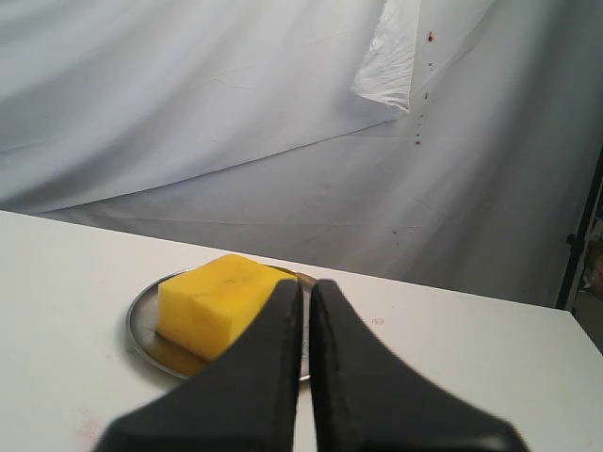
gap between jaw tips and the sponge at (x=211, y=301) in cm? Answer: 36.1
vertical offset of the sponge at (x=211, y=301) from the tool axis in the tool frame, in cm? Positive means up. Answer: -17.7
